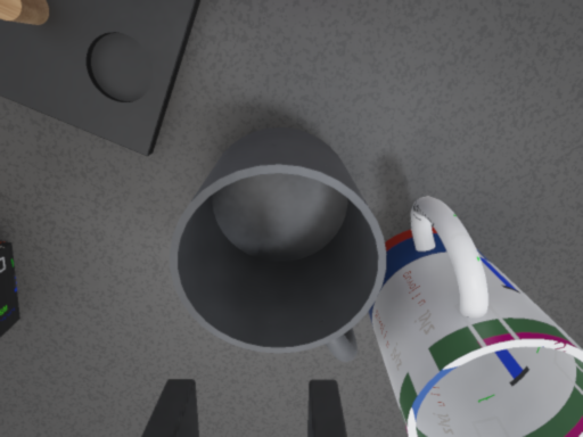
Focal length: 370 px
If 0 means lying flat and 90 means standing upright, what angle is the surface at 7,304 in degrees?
~90 deg
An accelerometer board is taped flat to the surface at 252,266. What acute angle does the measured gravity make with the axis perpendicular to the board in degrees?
~90 deg
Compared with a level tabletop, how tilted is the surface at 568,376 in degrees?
~90 deg
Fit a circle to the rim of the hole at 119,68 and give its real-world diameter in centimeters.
~3.1cm
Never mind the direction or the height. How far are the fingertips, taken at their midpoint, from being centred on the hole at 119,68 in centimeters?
~12.0cm
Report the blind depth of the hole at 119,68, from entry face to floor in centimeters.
~0.5cm
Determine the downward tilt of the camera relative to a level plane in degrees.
~67 deg
